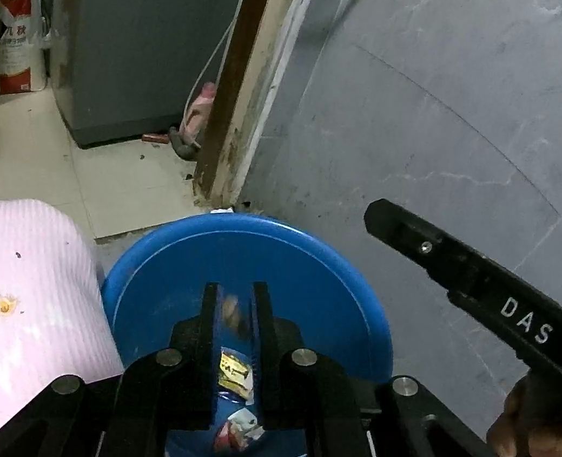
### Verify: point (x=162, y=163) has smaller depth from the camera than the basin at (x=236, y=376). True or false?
false

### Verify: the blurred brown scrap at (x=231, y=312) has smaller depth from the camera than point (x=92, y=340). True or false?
false

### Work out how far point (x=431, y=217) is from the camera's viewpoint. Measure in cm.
59.5 centimetres

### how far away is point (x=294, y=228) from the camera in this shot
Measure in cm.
37.6 centimetres

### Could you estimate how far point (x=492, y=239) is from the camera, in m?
0.504 metres

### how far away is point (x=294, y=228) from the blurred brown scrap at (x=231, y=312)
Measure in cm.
15.5 centimetres

